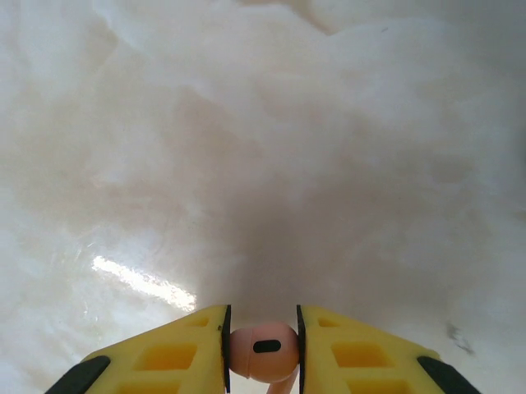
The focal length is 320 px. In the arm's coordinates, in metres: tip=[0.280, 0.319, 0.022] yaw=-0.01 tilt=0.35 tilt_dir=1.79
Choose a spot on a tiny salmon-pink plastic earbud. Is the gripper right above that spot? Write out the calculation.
Tiny salmon-pink plastic earbud: at (264, 350)
Going straight down, the gripper lands at: (265, 322)
Error right in the image ≈ 0.001 m
Error up in the image ≈ -0.004 m
Image right, in the arm's axes = (cos(yaw), sin(yaw)) = (cos(-0.01), sin(-0.01)) = (1.000, -0.010)
Image up, in the arm's axes = (-sin(yaw), cos(yaw)) = (0.010, 1.000)
Move = error right * image right + error up * image up = 0.001 * (1.000, -0.010) + (-0.004) * (0.010, 1.000) = (0.001, -0.004) m
Goal = tip + move = (0.280, 0.319) + (0.001, -0.004) = (0.281, 0.315) m
Distance to move = sqrt(0.001^2 + (-0.004)^2) = 0.004 m
Lined up (within 0.02 m)? 0.004 < 0.02, so yes
